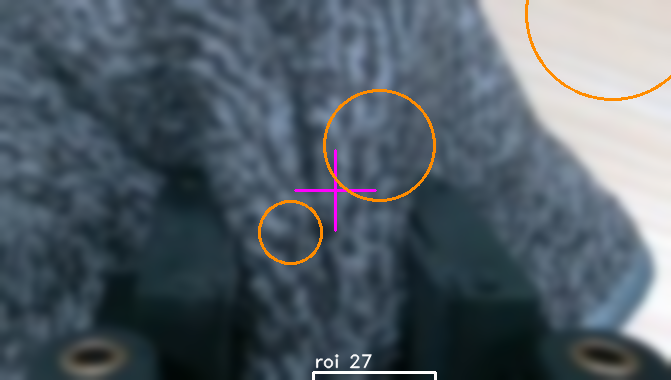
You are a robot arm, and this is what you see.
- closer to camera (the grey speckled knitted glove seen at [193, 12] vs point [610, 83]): grey speckled knitted glove seen at [193, 12]
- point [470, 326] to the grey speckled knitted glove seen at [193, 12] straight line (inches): 1.7
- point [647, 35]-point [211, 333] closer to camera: point [211, 333]
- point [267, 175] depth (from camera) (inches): 3.3
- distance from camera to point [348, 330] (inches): 3.4
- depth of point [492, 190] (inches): 4.6
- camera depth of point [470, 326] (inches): 3.1
